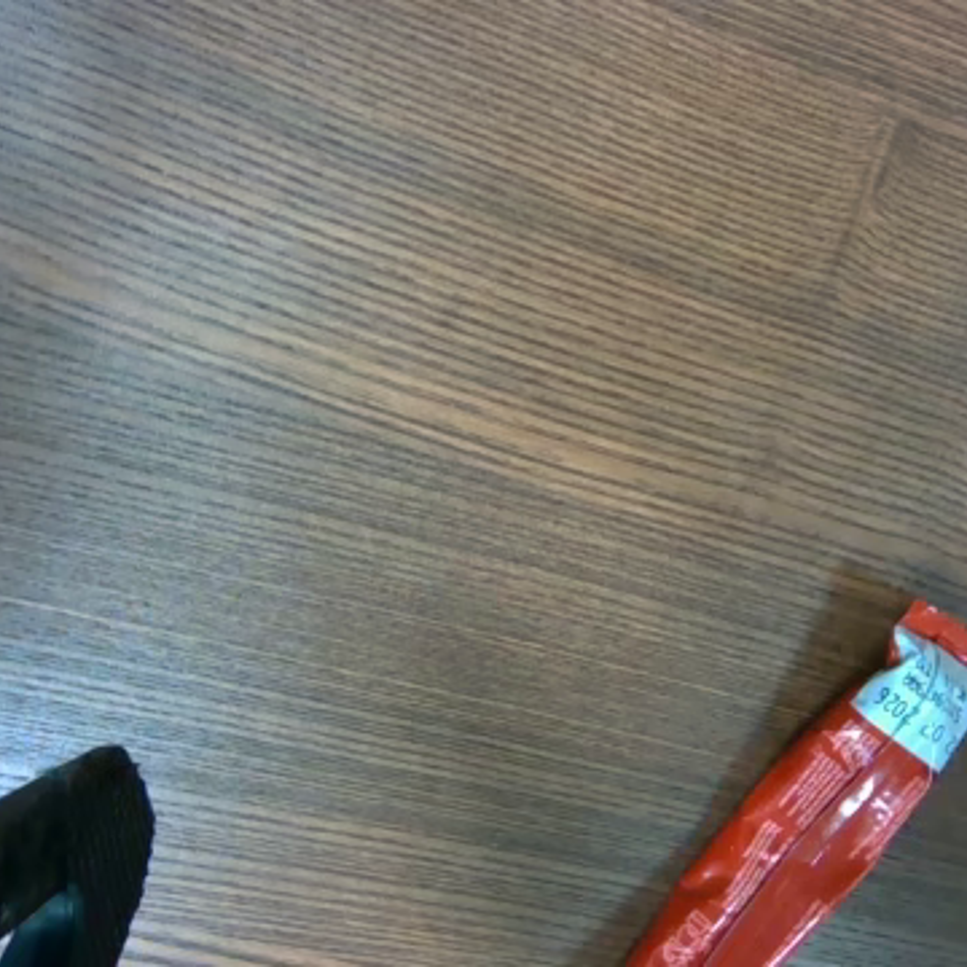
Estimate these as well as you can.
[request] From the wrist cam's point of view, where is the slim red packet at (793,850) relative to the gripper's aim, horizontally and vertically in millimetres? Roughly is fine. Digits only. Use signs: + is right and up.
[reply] 48, -90
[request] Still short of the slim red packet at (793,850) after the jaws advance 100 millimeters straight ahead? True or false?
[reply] False
